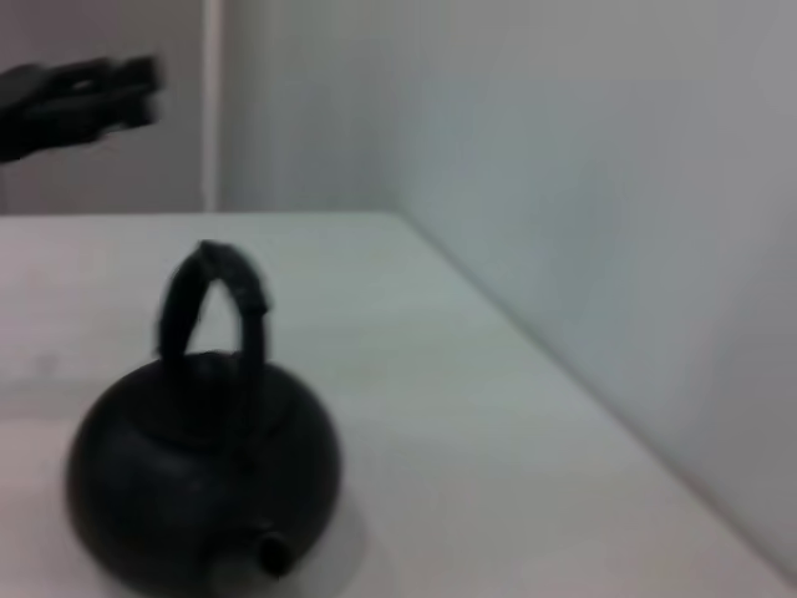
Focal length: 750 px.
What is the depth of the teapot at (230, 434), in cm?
33.6
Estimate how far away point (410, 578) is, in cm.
37.5
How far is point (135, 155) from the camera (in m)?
1.435
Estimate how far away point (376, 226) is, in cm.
75.0
